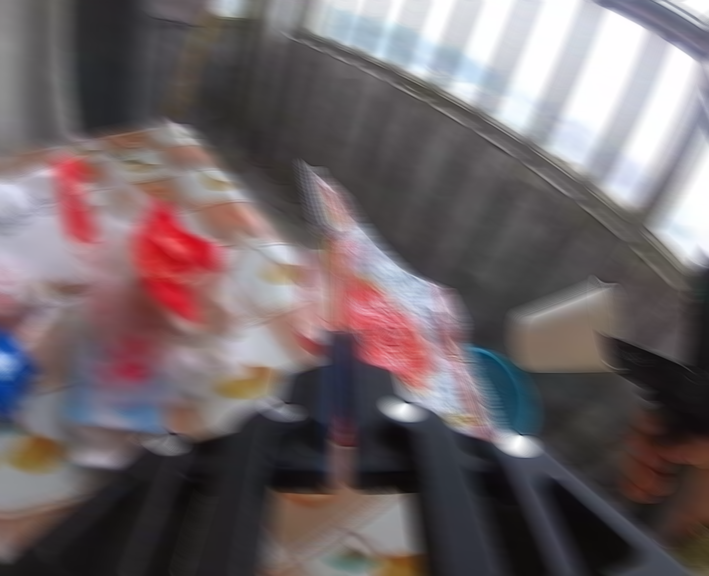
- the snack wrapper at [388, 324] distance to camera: 0.151 m
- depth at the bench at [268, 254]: 0.416 m
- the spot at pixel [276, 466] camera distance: 0.068 m
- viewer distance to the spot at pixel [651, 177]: 0.620 m
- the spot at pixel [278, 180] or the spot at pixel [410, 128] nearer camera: the spot at pixel [410, 128]
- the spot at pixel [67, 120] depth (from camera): 0.662 m
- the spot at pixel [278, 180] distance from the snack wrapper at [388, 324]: 1.452 m
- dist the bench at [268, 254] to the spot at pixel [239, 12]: 1.548 m
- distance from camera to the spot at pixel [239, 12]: 1.277 m
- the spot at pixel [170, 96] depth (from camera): 1.372 m
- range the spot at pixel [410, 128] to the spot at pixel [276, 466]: 1.025 m
